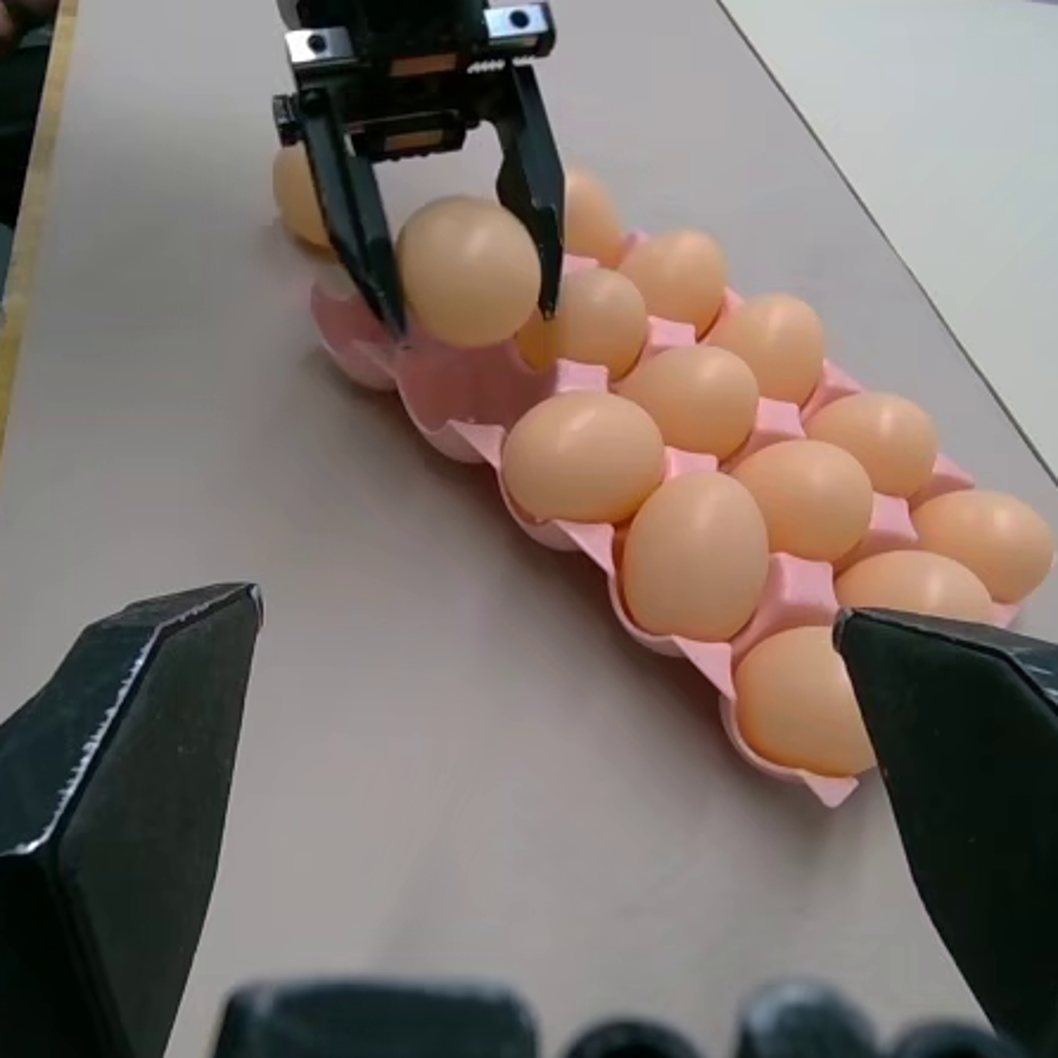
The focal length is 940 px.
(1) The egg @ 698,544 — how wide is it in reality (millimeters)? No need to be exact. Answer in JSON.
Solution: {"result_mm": 38}
